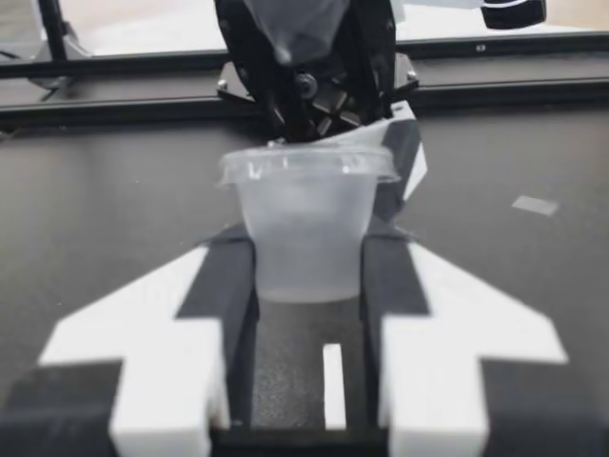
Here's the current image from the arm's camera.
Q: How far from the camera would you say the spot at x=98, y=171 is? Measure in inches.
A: 20.7 in
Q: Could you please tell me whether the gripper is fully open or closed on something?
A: Closed on an object
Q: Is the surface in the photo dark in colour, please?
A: Yes, the surface is dark.
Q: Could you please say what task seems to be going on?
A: Picking up or moving a plastic cup
